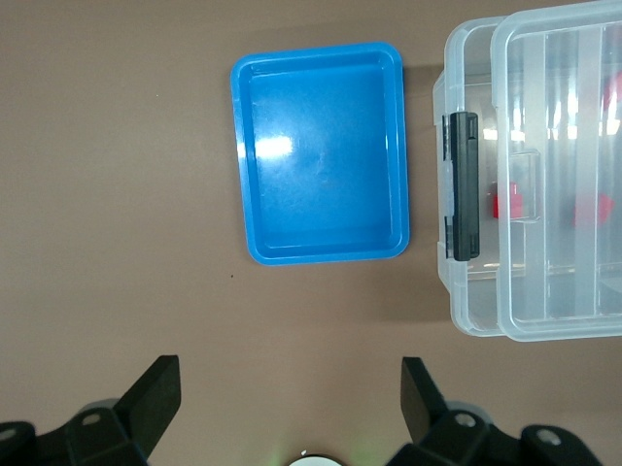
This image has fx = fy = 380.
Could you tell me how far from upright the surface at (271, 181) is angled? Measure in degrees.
90
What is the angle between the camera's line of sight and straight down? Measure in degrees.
9
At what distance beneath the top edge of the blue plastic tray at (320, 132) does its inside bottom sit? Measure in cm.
3
